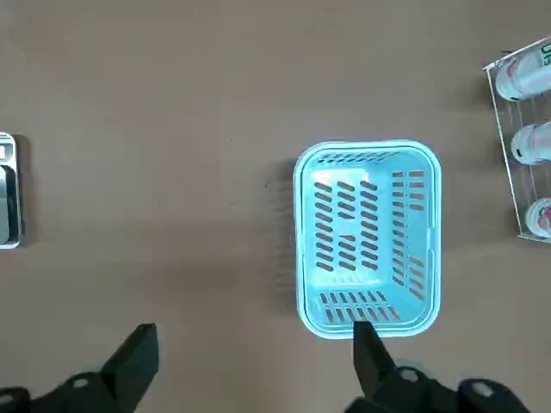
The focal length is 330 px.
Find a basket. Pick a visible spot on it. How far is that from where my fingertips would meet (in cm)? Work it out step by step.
Where the fingertips would meet: at (258, 324), depth ~ 15.6 cm
Basket: at (301, 240), depth ~ 46.2 cm
Ahead = object depth - fingertip depth = 46.2 - 15.6 = 30.6 cm
Right of the fingertips ~ 4.3 cm
Down from the fingertips ~ -1.0 cm
Distance = sqrt(ahead**2 + right**2 + down**2) = sqrt(30.6**2 + 4.3**2 + (-1.0)**2) = 30.9 cm
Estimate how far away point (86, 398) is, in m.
0.091
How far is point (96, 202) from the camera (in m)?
0.599
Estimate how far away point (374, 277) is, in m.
0.611
